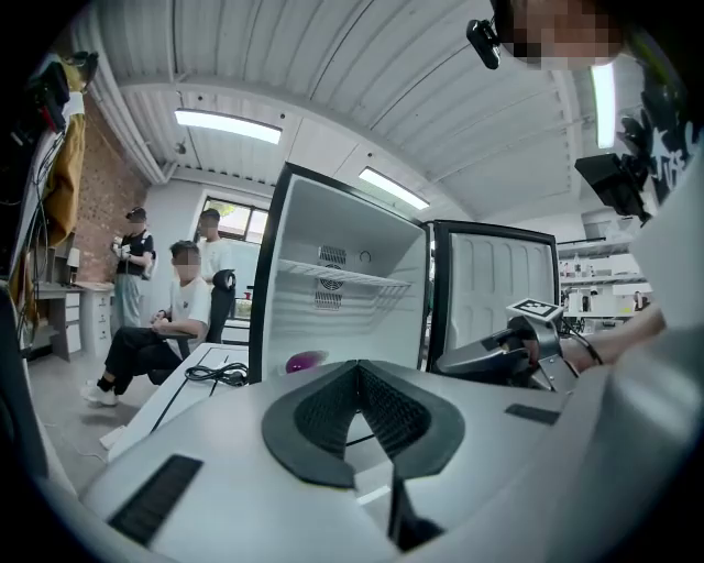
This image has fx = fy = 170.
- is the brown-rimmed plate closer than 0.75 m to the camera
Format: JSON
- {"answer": null}
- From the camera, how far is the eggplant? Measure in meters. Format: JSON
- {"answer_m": 0.32}
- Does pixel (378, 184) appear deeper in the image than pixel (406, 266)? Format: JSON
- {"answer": true}
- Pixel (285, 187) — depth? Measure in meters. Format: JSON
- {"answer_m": 0.26}
